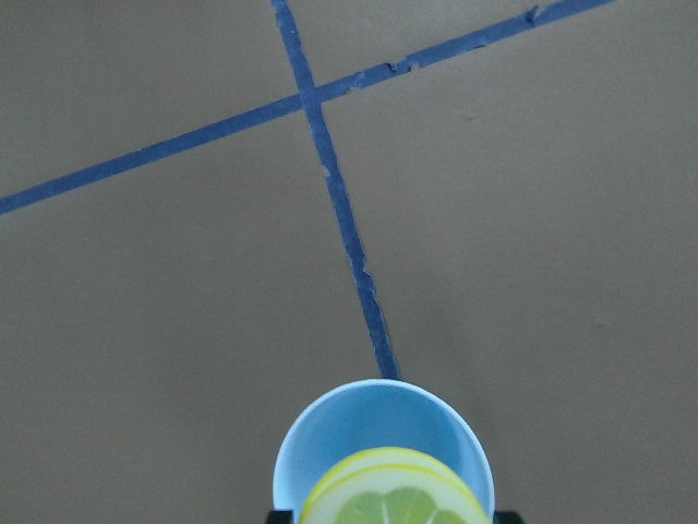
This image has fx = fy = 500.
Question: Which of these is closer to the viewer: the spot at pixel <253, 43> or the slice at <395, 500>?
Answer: The slice at <395, 500>.

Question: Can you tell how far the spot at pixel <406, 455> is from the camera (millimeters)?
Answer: 142 mm.

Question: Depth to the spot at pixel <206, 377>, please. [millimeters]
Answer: 277 mm.

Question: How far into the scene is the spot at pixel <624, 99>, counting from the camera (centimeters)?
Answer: 26.4 cm.

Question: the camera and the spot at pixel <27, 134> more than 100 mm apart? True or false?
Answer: True.

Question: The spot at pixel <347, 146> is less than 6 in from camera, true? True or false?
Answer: False.

